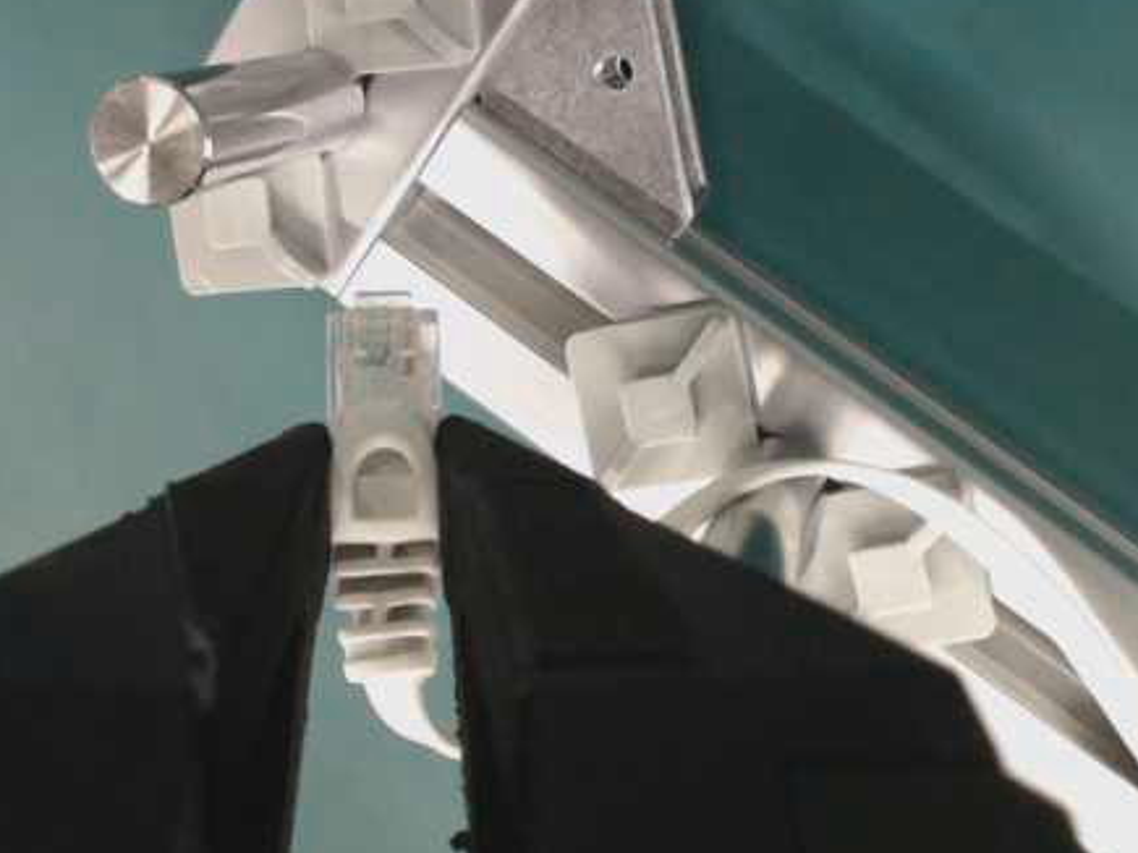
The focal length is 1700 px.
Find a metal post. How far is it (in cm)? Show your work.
Position in the image: (223, 124)
Edges: (224, 65), (242, 179)
Span in the image = sqrt((242 - 224)^2 + (179 - 65)^2) = 115 px
True span ≈ 1.1 cm
Distance from the camera = focal length * true span / span in the image = 1700 * 1.1 / 115 = 16.3 cm
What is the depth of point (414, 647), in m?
0.17
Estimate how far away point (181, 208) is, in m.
0.20
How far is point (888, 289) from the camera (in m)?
0.22
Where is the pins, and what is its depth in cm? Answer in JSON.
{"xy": [671, 401], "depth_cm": 19.1}
